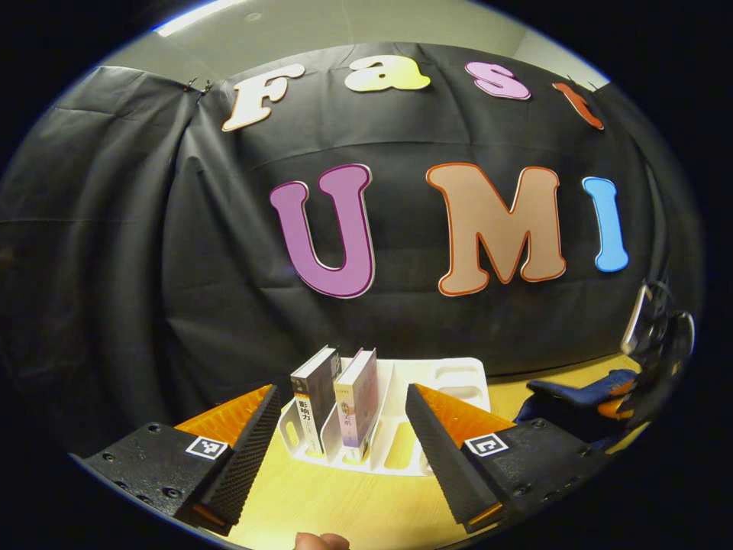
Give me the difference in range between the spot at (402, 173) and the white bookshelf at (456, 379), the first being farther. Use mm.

92 millimetres

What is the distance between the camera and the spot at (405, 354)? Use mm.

559 millimetres

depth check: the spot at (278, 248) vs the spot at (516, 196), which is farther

The spot at (278, 248)

